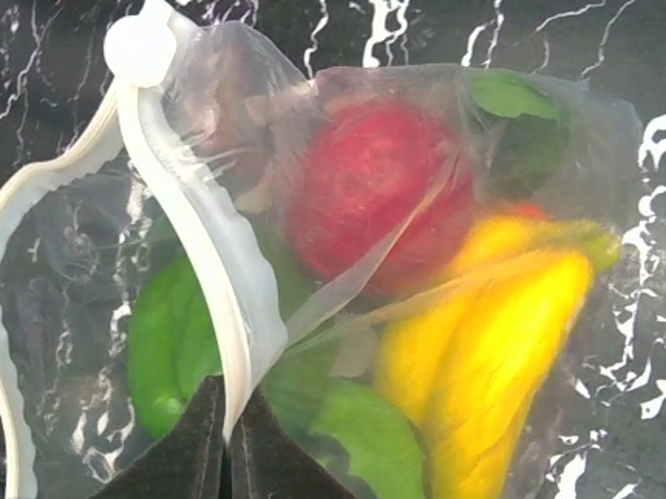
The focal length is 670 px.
**Question:** Measure how far the spot at x=365, y=73 and the spot at x=496, y=373 are from each other. Use millimeters. Roughly is fine.
**Answer:** 251

**Question:** For the spot at x=365, y=73 and the spot at x=382, y=379, whose distance to the camera is larger?
**Answer:** spot at x=365, y=73

**Question:** In this image, which is closer: the spot at x=496, y=373 or the spot at x=597, y=81?
**Answer:** spot at x=496, y=373

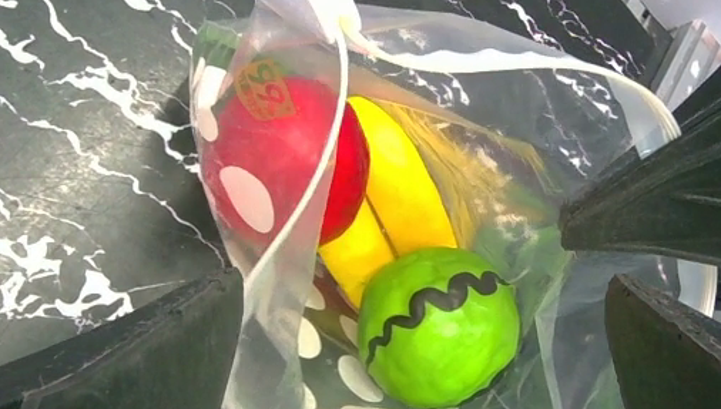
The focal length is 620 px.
**Question:** Measure how far the spot at x=174, y=191 and the spot at x=362, y=244 are from each other. Use millimeters. Roughly is fine.
**Answer:** 126

**Question:** For the spot at x=174, y=191 and the spot at x=362, y=244, whose distance to the camera is larger?
**Answer:** spot at x=174, y=191

**Question:** In this image, which is closer: the spot at x=479, y=221 or the spot at x=535, y=59?
**Answer:** spot at x=535, y=59

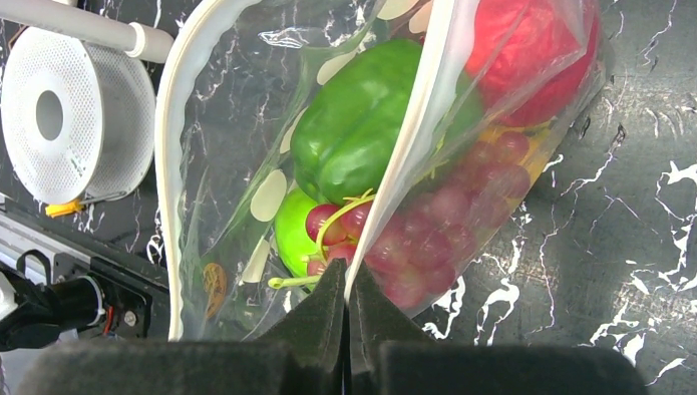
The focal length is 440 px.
**Question:** Measure how far the spot at x=337, y=334 and the spot at x=672, y=113 are from each other. Use millimeters. Roughly is fine.
**Answer:** 288

**Question:** For the spot at x=121, y=172 and the spot at x=337, y=334, whose distance to the camera is larger?
**Answer:** spot at x=121, y=172

**Question:** In this image, which is closer: the spot at x=467, y=321 or the spot at x=71, y=222?
**Answer:** spot at x=467, y=321

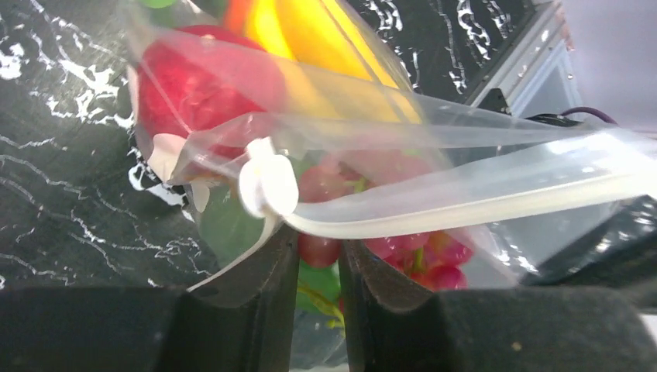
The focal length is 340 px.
**Question:** Measure how far the spot at x=542, y=37 and the spot at x=47, y=45 are from each other. Use millimeters. Roughly is fine.
**Answer:** 638

**Question:** For the spot at x=481, y=97 and the spot at x=115, y=264, whose distance to the camera is larger?
**Answer:** spot at x=481, y=97

**Question:** In this image, which is closer: the spot at x=542, y=37 or the spot at x=111, y=79?
**Answer:** spot at x=111, y=79

